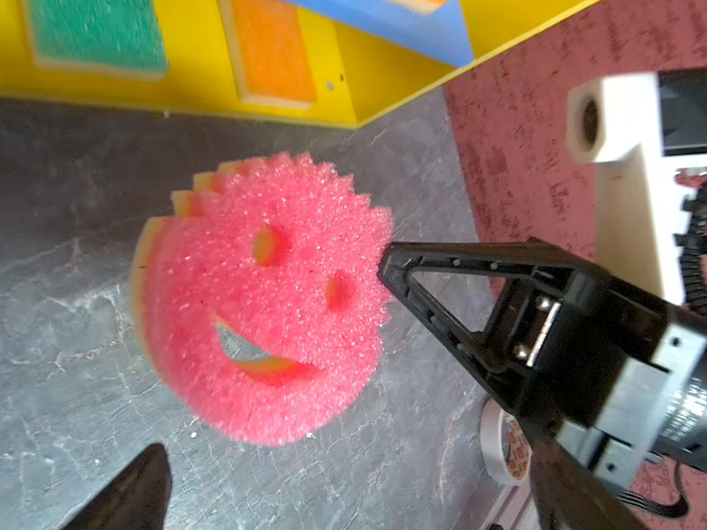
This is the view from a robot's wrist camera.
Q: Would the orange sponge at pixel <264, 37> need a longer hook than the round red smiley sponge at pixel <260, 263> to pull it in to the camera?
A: Yes.
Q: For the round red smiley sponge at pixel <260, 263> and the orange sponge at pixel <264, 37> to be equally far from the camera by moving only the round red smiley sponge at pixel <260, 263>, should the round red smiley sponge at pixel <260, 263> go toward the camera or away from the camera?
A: Away from the camera.
